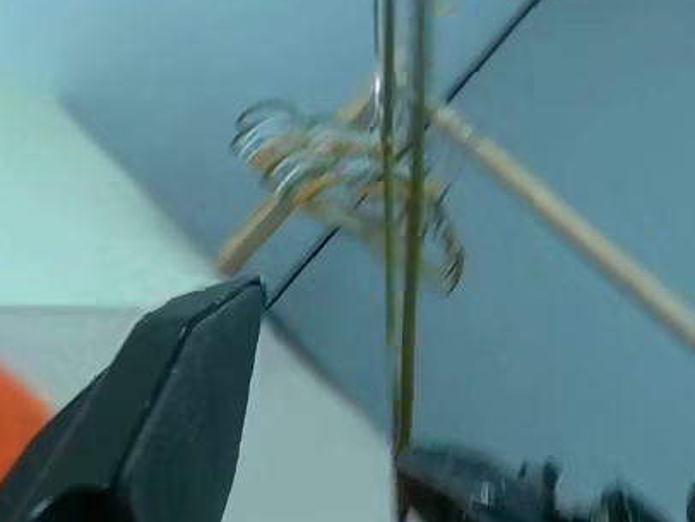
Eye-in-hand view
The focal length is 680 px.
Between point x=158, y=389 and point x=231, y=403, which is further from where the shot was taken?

Point x=231, y=403

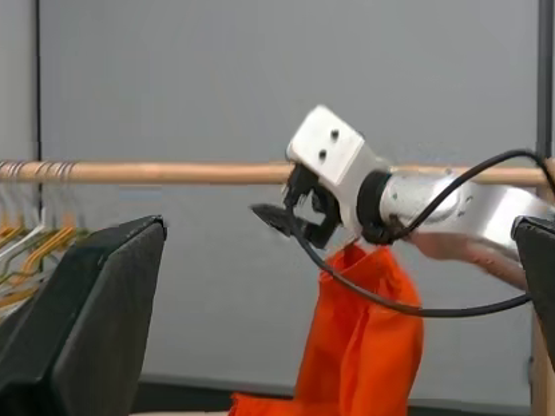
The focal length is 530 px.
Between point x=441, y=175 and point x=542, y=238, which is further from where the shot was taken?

Point x=441, y=175

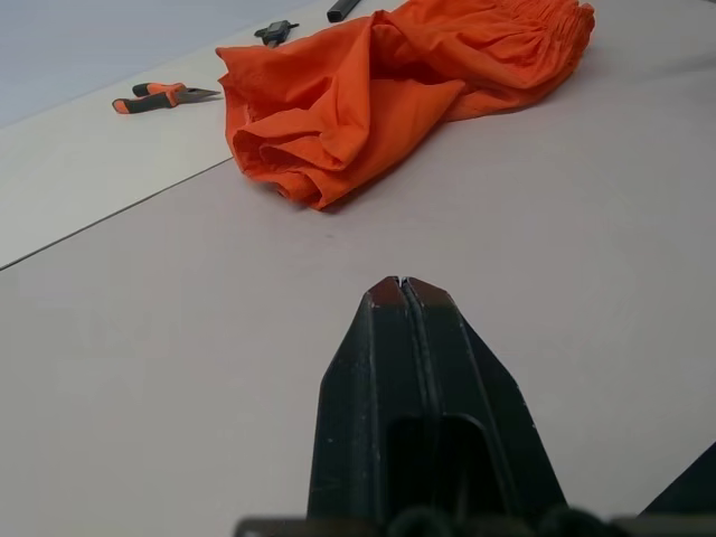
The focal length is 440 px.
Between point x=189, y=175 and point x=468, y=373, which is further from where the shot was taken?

Point x=189, y=175

